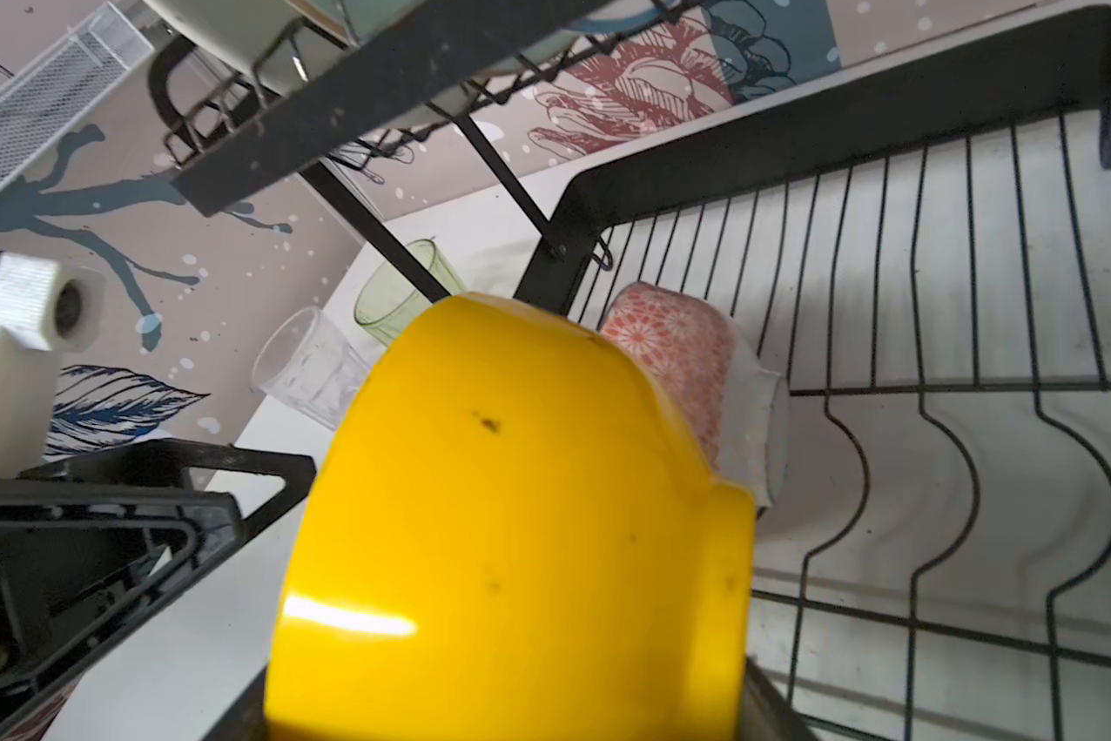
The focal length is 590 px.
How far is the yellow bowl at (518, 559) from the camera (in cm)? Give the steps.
True span ≈ 6.6 cm
Edges: (286, 578), (747, 614)
Apparent span = √((747 - 286)² + (614 - 578)²) = 462 px
Depth = focal length · true span / apparent span = 590 · 6.6 / 462 = 8.4 cm
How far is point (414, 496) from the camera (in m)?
0.08
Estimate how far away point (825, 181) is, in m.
0.35
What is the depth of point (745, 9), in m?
0.47
